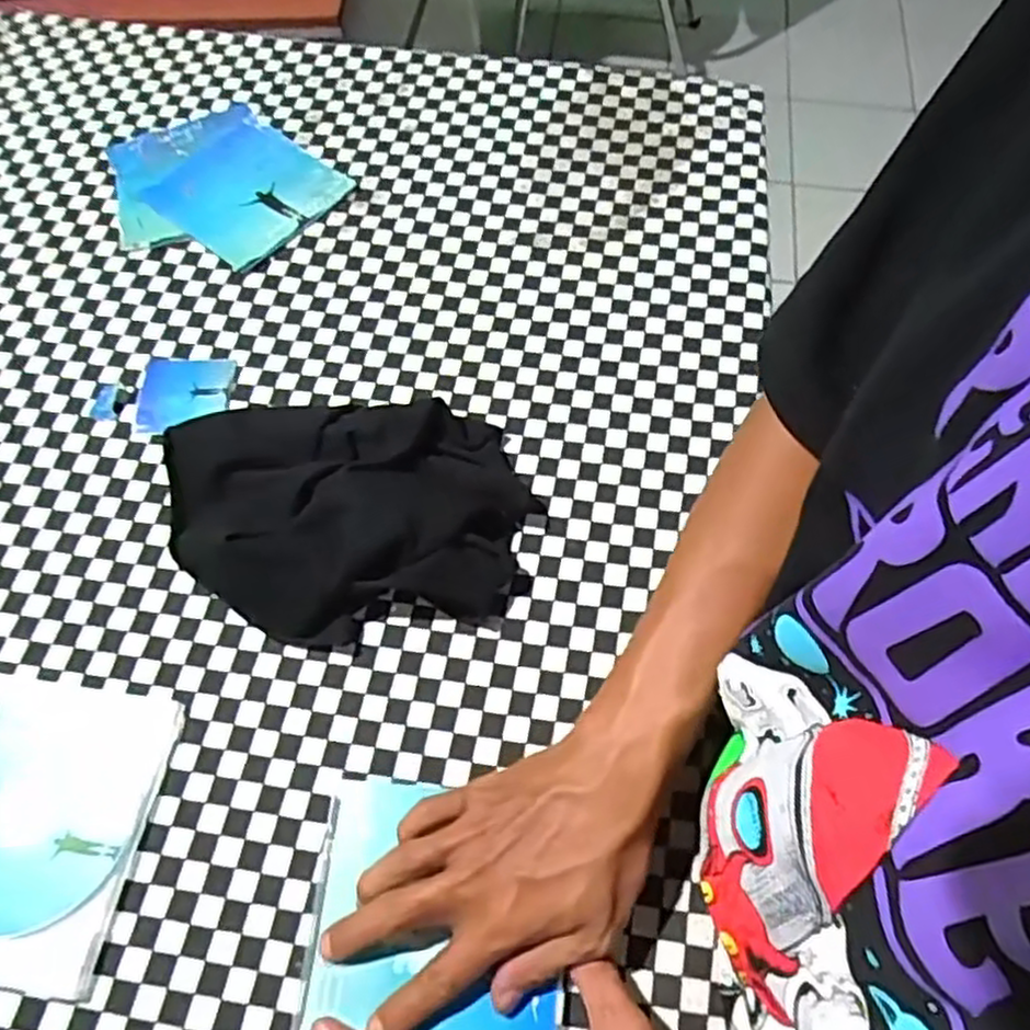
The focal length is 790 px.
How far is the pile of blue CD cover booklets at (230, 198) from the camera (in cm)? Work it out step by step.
Edges: (116, 187), (354, 187)
Physical size ≈ 18.9 cm
Size in pixels = 354 − 116 = 238 px
Depth = focal length × physical size / size in pixels = 790 × 18.9 / 238 = 62.7 cm
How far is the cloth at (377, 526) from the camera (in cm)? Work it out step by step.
Edges: (171, 530), (543, 511)
Physical size ≈ 22.7 cm
Size in pixels = √((543 − 171)² + (530 − 511)²) = 372 px
Depth = focal length × physical size / size in pixels = 790 × 22.7 / 372 = 48.2 cm
